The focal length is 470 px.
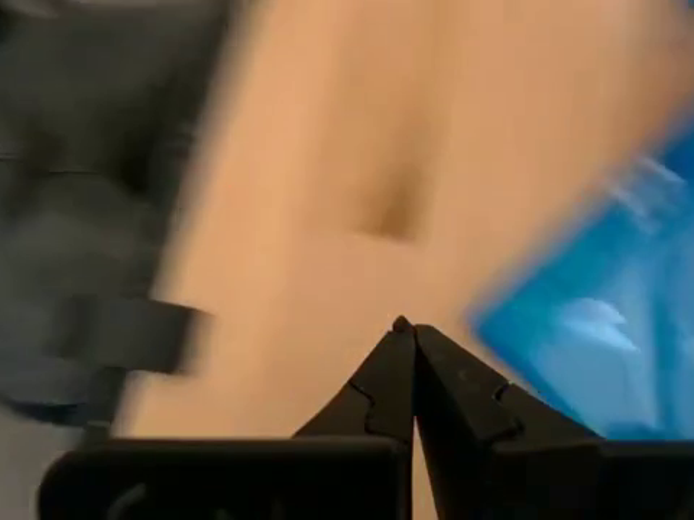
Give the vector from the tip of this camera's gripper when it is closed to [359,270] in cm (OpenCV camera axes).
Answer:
(-1.1, -1.6, 5.9)

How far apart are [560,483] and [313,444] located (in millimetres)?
23

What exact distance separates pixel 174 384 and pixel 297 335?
5.0 cm

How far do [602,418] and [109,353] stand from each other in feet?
0.570

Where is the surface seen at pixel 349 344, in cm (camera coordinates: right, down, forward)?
(0.1, 2.9, 16.1)

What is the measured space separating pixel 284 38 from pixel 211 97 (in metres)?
0.040

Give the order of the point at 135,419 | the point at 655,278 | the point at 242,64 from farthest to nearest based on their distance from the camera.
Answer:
the point at 242,64 → the point at 135,419 → the point at 655,278

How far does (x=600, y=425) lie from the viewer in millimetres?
135

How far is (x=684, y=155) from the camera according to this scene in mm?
150

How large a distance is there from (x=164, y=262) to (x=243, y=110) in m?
0.070

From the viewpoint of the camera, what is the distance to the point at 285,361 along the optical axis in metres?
0.165

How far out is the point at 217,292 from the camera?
17.9 centimetres

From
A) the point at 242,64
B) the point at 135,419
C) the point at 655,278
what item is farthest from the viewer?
the point at 242,64

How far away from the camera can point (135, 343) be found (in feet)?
0.588

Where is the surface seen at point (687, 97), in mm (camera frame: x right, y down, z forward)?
(116, -56, 155)

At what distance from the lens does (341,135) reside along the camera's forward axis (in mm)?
184

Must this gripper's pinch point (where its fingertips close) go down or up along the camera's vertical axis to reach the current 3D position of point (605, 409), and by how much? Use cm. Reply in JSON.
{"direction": "down", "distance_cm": 2.5}

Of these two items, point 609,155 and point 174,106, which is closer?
point 609,155

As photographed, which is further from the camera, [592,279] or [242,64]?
[242,64]

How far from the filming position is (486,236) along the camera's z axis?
0.523ft

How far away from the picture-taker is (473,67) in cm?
17.8

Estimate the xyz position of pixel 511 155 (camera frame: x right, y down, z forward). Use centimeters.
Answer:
(5.8, -3.7, 16.5)

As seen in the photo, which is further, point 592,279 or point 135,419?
point 135,419

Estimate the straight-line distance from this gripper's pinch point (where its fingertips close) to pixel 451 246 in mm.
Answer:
62

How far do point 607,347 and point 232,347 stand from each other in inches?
4.93

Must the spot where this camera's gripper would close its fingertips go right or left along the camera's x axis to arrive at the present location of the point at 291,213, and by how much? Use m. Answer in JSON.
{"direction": "left", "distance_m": 0.036}

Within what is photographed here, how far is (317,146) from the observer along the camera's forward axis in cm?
18.5
